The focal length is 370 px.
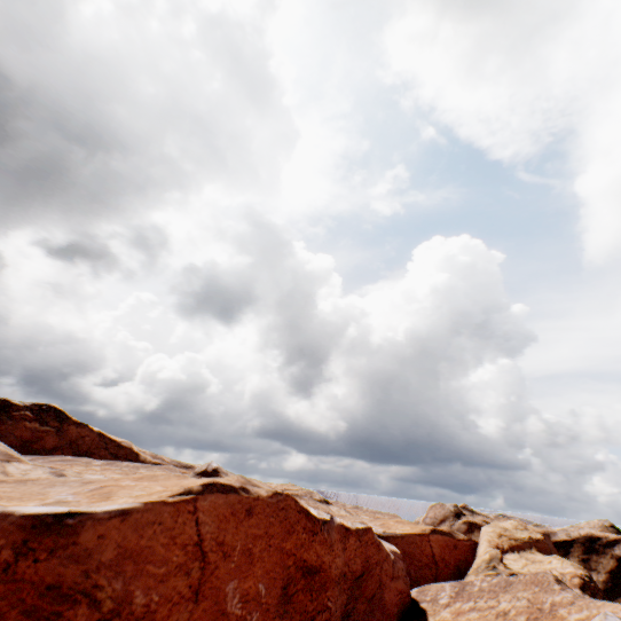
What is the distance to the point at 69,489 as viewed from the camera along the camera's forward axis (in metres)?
15.5

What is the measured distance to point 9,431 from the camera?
47.8 meters

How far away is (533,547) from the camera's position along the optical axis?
125 ft

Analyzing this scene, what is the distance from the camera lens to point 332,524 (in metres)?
19.4

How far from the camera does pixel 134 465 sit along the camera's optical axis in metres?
39.3

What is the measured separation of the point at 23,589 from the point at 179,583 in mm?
4262

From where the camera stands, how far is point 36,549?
9925 mm

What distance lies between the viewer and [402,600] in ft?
79.6

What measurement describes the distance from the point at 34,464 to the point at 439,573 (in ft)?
114

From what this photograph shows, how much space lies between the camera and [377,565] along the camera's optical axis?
23093 millimetres

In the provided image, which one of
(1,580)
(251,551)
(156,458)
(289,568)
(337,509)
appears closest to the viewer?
(1,580)

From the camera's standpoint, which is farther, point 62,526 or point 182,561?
point 182,561

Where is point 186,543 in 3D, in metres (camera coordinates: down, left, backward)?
(7.64, 4.09, -12.56)

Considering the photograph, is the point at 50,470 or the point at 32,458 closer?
the point at 50,470

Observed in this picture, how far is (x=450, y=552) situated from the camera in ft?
120

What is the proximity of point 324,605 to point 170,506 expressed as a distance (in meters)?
10.5

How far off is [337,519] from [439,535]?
22.8 meters

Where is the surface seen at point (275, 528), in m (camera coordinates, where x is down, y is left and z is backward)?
(8.92, 1.43, -15.61)

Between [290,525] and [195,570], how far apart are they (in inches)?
190

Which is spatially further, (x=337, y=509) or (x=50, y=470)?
(x=337, y=509)

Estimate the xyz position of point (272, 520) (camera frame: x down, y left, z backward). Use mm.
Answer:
(8549, 1563, -15523)

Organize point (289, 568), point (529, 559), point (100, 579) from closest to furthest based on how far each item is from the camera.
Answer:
point (100, 579) < point (289, 568) < point (529, 559)

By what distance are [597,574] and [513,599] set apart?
27.4 meters
